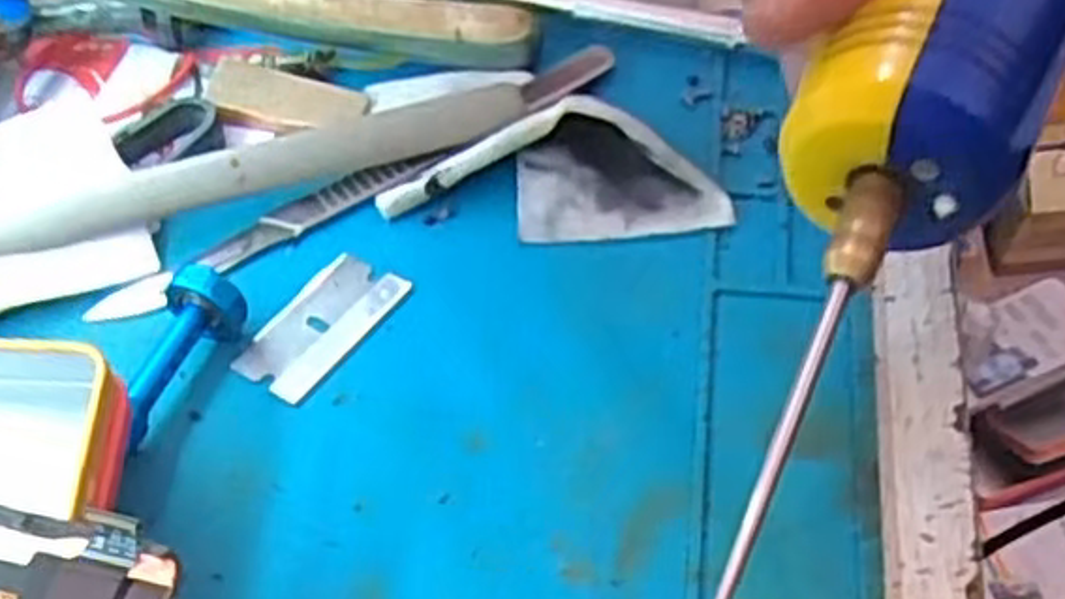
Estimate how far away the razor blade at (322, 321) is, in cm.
25.2
